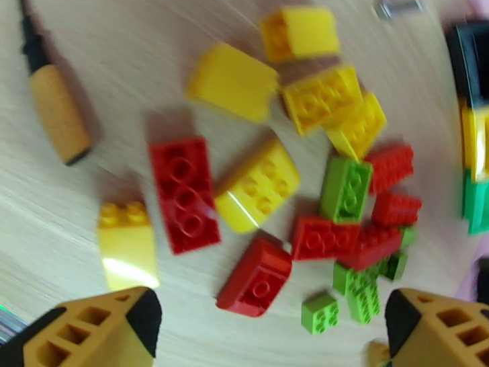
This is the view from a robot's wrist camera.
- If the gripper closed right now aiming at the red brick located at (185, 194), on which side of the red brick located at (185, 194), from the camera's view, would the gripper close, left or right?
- Right.
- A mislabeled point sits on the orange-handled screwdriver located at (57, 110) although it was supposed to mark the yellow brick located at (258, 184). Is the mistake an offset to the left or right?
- Left.
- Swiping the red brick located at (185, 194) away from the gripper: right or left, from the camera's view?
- Left.
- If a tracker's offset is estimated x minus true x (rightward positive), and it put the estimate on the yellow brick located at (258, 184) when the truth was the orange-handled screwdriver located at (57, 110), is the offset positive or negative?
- Positive.
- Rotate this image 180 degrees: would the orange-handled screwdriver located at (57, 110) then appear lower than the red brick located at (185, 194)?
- Yes.
